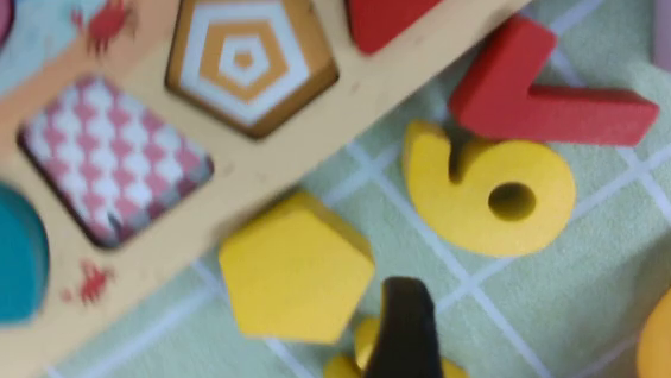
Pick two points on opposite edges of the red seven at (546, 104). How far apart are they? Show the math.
Physical span ≈ 3.3 cm
Opposite edges: (477, 58), (605, 144)
Apparent span = √((605 − 477)² + (144 − 58)²) = 154 px
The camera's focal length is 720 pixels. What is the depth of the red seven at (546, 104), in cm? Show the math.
Distance = focal length × physical span ÷ apparent span = 720 × 3.3 ÷ 154 = 15.4 cm
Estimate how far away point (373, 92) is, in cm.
15.2
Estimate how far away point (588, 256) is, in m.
0.174
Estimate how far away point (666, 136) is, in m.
0.165
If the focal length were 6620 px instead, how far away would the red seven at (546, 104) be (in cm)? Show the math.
Distance = focal length × physical span ÷ apparent span = 6620 × 3.3 ÷ 154 = 141.9 cm
